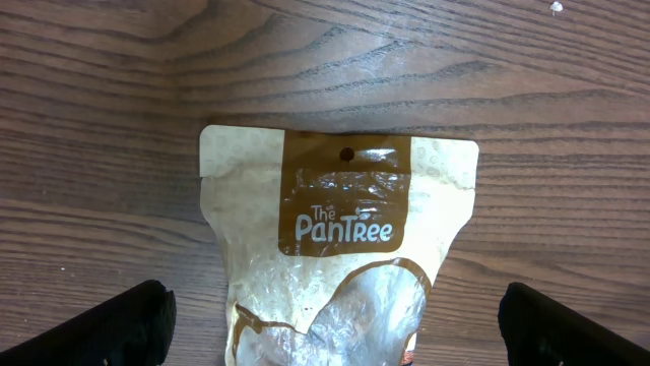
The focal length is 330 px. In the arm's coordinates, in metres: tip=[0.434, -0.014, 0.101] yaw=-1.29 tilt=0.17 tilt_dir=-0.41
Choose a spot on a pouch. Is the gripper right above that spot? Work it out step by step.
Pouch: at (343, 253)
Going straight down, the gripper lands at: (308, 199)
Gap right in the image ≈ 0.018 m
Gap up in the image ≈ -0.030 m
Image right, in the arm's axes = (cos(yaw), sin(yaw)) = (cos(-1.29), sin(-1.29)) = (0.277, -0.961)
Image up, in the arm's axes = (-sin(yaw), cos(yaw)) = (0.961, 0.277)
Move = gap right * image right + gap up * image up = 0.018 * (0.277, -0.961) + (-0.030) * (0.961, 0.277) = (-0.024, -0.026) m
Target = tip + move = (0.434, -0.014) + (-0.024, -0.026) = (0.410, -0.040) m
Length of the move = sqrt((-0.024)^2 + (-0.026)^2) = 0.035 m
Lined up (within 0.02 m)? 0.035 >= 0.02, so no
